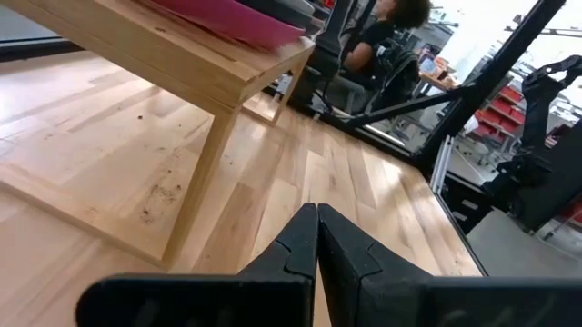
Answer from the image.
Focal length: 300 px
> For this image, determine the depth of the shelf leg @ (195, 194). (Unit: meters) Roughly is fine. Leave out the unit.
0.20
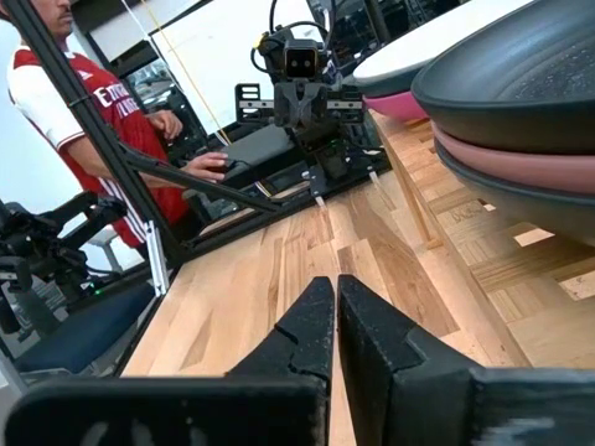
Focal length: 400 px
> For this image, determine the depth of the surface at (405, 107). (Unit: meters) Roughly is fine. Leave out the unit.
0.26
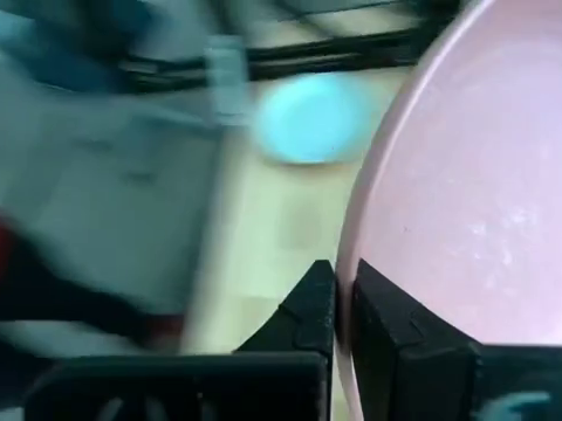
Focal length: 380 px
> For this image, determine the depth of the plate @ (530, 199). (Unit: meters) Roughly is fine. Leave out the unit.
0.15
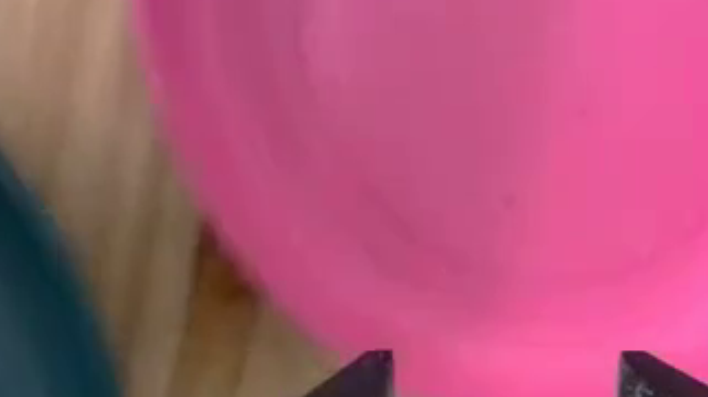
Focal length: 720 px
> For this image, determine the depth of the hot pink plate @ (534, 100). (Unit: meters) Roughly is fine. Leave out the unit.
0.18
